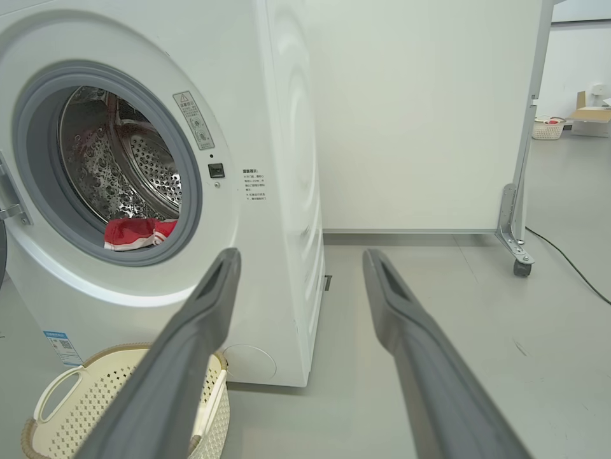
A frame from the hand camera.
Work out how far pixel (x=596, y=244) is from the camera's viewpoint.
About 108.4 centimetres.
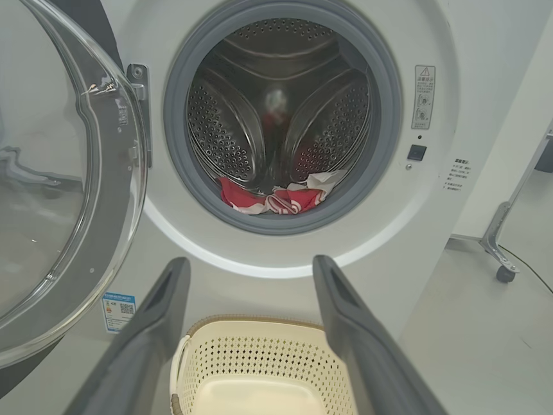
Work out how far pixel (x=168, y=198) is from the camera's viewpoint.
About 48.6 centimetres.
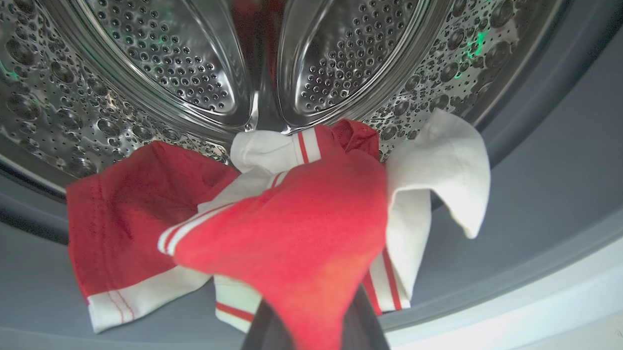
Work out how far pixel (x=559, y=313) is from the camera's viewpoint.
About 13.0 centimetres.
